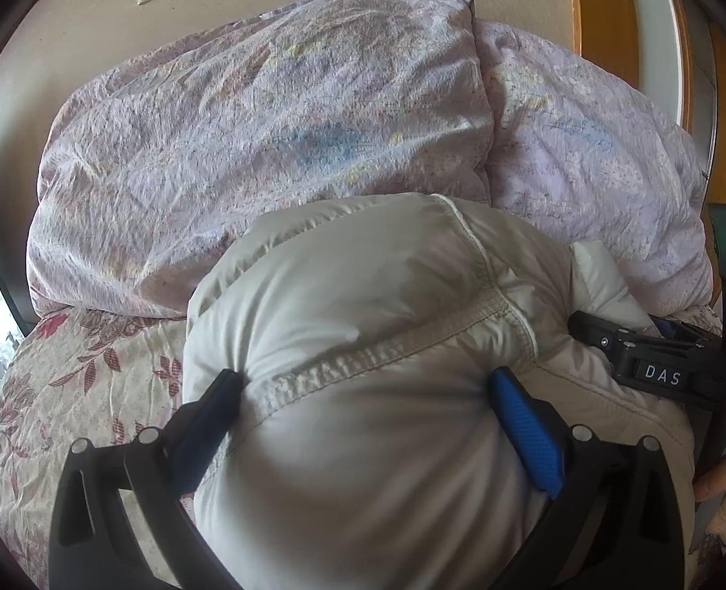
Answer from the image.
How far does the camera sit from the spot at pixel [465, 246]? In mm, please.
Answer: About 114 mm
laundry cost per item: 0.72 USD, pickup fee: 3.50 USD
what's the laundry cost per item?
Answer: The laundry cost is 0.72 USD per item.
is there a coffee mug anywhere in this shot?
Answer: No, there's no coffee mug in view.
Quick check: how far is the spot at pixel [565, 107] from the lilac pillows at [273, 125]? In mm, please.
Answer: About 280 mm
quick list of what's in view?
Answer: puffy jacket, pillows, floral bedspread, gripper fingers
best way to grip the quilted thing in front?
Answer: pinch a thick fold, squeeze gently
